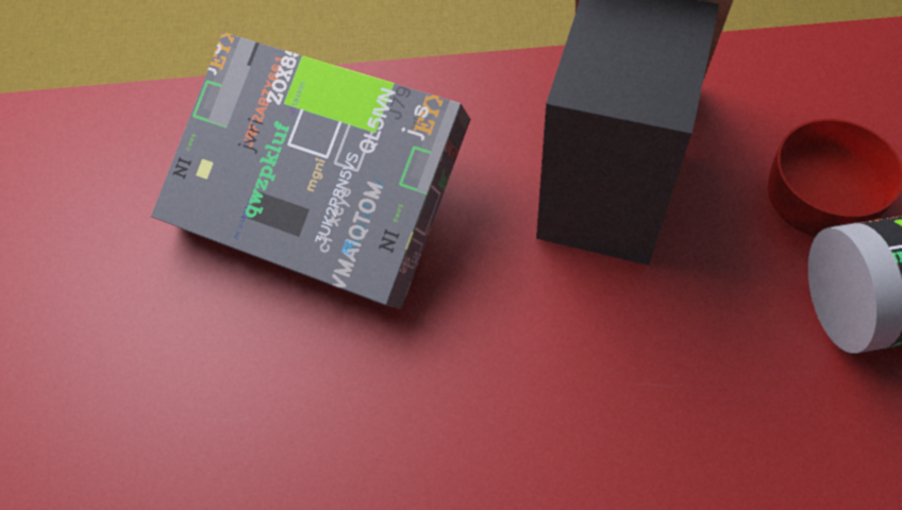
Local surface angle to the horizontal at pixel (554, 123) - 90 deg
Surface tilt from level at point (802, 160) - 0 deg
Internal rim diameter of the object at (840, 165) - 71 millimetres
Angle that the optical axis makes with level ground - 60 deg
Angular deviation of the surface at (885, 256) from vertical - 89 deg
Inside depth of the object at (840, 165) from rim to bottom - 23 millimetres
